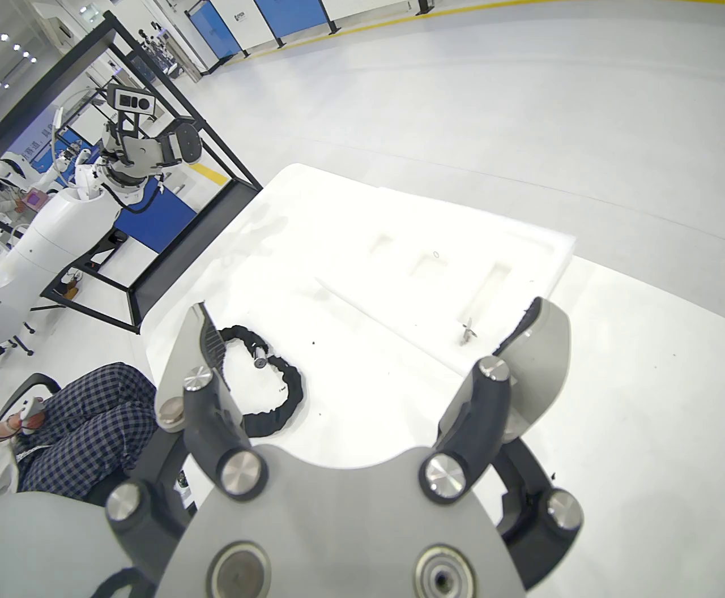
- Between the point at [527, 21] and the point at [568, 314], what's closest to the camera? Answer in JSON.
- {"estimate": "point at [568, 314]"}
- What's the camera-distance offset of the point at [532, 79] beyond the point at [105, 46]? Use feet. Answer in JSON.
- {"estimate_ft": 2.0}
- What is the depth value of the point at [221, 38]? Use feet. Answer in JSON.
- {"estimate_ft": 13.9}
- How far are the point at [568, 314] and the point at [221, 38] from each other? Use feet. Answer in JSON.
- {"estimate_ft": 20.5}
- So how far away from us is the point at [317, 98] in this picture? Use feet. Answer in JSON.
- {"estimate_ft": 7.7}
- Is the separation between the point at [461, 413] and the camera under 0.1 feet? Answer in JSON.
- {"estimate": false}
